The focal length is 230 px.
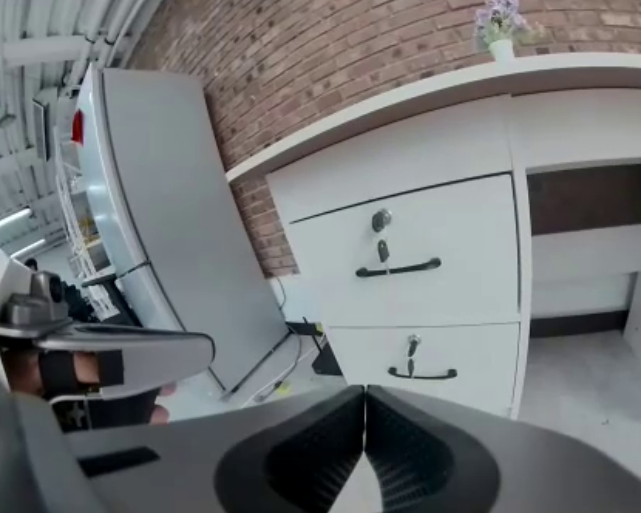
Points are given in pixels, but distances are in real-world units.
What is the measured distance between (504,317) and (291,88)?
1.055m

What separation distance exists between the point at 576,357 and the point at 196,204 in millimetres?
1586

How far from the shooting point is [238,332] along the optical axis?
1084 mm

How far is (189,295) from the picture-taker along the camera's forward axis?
92.9 cm

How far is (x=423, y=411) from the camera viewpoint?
0.067m

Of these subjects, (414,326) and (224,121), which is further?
(224,121)

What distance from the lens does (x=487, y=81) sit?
0.131 metres

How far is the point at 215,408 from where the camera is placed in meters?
0.936

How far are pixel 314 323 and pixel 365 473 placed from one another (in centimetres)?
77.1

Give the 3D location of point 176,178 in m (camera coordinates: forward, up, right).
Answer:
(0.937, 0.331, -0.616)

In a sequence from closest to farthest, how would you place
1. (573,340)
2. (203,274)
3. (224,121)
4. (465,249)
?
(465,249) < (573,340) < (203,274) < (224,121)

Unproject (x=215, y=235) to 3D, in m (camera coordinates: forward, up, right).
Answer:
(1.069, 0.098, -0.484)

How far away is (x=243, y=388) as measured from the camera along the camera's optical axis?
3.304 ft

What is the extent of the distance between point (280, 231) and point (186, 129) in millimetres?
655

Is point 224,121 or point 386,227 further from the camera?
point 224,121

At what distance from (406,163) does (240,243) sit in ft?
3.482

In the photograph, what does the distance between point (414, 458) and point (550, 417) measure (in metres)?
0.737

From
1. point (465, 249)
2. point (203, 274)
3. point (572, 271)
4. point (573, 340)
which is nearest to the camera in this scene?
point (465, 249)

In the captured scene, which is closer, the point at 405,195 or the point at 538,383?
the point at 405,195

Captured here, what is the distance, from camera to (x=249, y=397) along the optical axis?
0.937 m

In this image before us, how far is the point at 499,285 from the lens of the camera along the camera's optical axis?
0.735 feet

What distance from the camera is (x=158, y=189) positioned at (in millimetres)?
869

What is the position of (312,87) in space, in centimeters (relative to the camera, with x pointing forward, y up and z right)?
(81.7, 65.3, -5.3)
